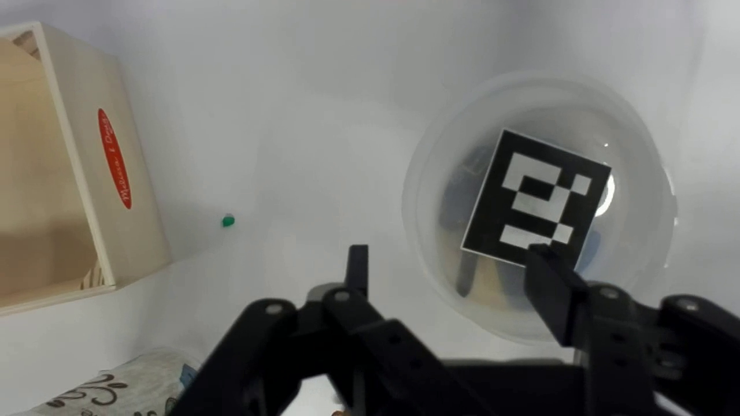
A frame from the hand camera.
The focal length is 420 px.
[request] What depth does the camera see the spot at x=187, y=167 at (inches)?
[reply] 10.6 in
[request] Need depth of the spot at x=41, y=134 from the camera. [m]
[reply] 0.261 m
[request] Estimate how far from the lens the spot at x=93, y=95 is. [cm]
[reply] 22.9 cm
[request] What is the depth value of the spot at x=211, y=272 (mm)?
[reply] 277 mm
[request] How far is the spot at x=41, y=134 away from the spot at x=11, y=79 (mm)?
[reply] 34 mm
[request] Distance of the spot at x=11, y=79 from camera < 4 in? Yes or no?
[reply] No
